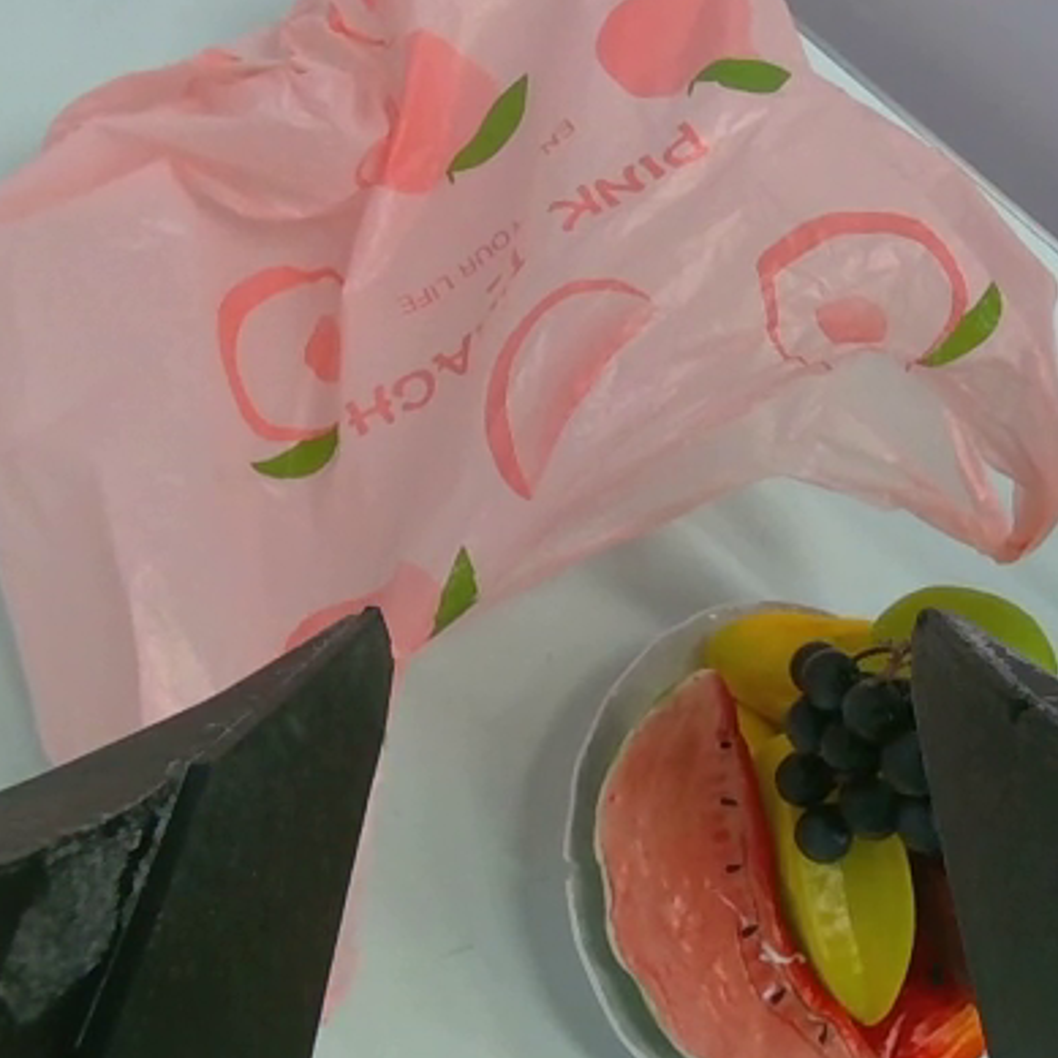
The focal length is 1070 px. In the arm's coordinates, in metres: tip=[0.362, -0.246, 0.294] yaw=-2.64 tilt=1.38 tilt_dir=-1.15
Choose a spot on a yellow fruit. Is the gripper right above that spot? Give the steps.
Yellow fruit: pixel (852, 907)
Going straight down, the gripper lands at: (335, 900)
Error right in the picture ≈ 0.152 m
Error up in the picture ≈ -0.007 m
Picture right, in the arm's axes = (cos(yaw), sin(yaw)) = (cos(-2.64), sin(-2.64)) = (-0.877, -0.481)
Picture up, in the arm's axes = (-sin(yaw), cos(yaw)) = (0.481, -0.877)
Move = error right · picture right + error up · picture up = 0.152 · (-0.877, -0.481) + (-0.007) · (0.481, -0.877) = (-0.137, -0.067) m
New position = tip + move = (0.362, -0.246) + (-0.137, -0.067) = (0.225, -0.313) m
Length of the move = √((-0.137)² + (-0.067)²) = 0.153 m
Lined up (within 0.02 m)? 0.153 ≥ 0.02, so no
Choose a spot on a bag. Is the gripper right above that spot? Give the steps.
Bag: pixel (393, 300)
Going straight down, the gripper lands at: (335, 900)
Error right in the picture ≈ -0.018 m (as if seen from straight overhead; perspective puts the point's pixel right of the landing spot)
Error up in the picture ≈ 0.206 m
Picture right, in the arm's axes = (cos(yaw), sin(yaw)) = (cos(-2.64), sin(-2.64)) = (-0.877, -0.481)
Picture up, in the arm's axes = (-sin(yaw), cos(yaw)) = (0.481, -0.877)
Move = error right · picture right + error up · picture up = -0.018 · (-0.877, -0.481) + 0.206 · (0.481, -0.877) = (0.115, -0.172) m
New position = tip + move = (0.362, -0.246) + (0.115, -0.172) = (0.477, -0.418) m
Length of the move = √(0.115² + (-0.172)²) = 0.207 m
Lined up (within 0.02 m)? 0.207 ≥ 0.02, so no
